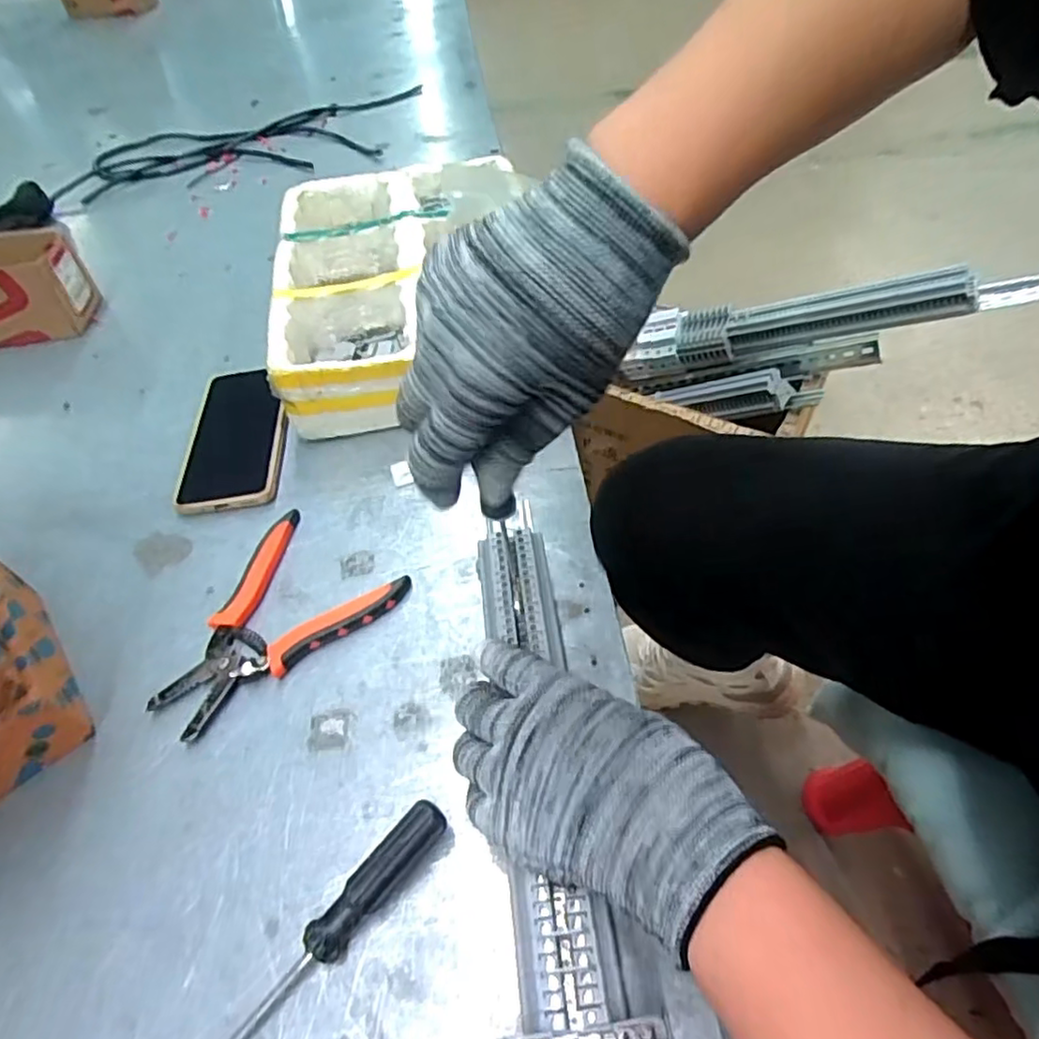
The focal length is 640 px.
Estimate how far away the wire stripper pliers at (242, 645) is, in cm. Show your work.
Opposite edges: (294, 508), (152, 712)
Actual size parallel to the image plane ~ 16.5 cm
Size in pixels = sqrt((294 - 152)**2 + (712 - 508)**2) = 249 px
Depth = focal length * actual size / size in pixels = 640 * 16.5 / 249 = 42.4 cm
